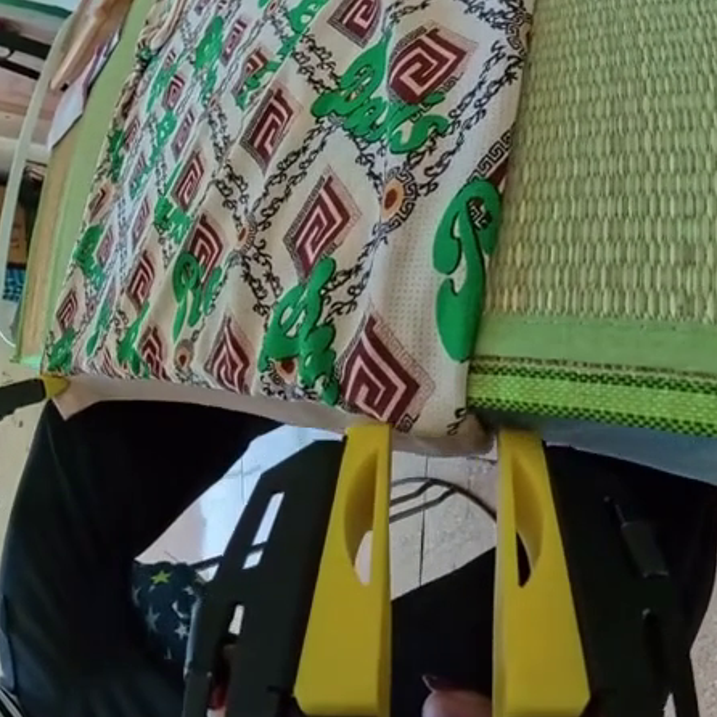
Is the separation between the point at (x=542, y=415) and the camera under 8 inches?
Yes.
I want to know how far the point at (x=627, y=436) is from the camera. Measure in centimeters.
Approx. 11.9 centimeters.
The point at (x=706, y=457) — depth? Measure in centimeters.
Approx. 10.9 centimeters.
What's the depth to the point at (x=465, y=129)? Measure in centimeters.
Approx. 15.3 centimeters.
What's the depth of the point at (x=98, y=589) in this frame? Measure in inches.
Approx. 15.6 inches.
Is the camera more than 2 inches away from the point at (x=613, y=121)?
Yes.
